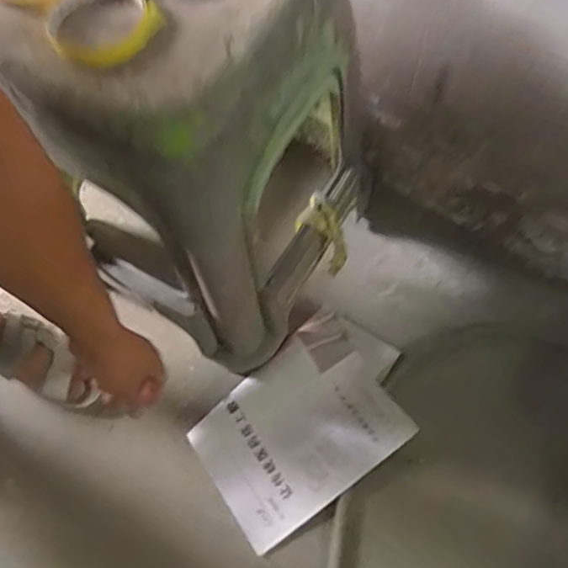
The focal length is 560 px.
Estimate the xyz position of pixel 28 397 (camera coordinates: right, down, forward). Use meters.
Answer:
(-0.403, 0.178, 0.867)

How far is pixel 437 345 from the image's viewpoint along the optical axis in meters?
0.900

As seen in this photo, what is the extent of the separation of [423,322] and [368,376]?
0.456 ft

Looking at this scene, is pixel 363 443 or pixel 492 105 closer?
pixel 492 105

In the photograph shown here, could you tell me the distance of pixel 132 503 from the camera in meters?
0.830

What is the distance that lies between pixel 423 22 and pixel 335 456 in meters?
0.585

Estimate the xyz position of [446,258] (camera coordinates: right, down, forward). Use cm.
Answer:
(26.4, -4.3, 93.6)

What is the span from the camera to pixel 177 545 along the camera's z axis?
0.820 metres

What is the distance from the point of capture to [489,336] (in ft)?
2.986

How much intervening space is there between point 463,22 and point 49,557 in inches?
34.28

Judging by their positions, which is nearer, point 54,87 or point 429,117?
point 54,87

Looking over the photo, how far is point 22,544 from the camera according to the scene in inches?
31.27

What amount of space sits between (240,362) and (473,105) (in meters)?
0.467

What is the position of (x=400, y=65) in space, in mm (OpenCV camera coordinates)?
(155, -294, 741)

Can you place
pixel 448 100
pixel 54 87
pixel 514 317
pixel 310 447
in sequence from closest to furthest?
pixel 54 87 < pixel 448 100 < pixel 310 447 < pixel 514 317

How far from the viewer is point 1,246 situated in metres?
0.381

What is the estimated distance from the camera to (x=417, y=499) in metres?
0.826

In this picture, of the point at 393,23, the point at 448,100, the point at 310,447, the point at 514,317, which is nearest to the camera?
the point at 393,23

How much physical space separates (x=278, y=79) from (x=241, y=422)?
514mm

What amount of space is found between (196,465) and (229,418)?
0.314ft

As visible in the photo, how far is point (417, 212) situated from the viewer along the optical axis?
3.119 feet

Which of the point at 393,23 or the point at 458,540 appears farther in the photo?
the point at 458,540

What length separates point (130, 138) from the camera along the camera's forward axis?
427mm
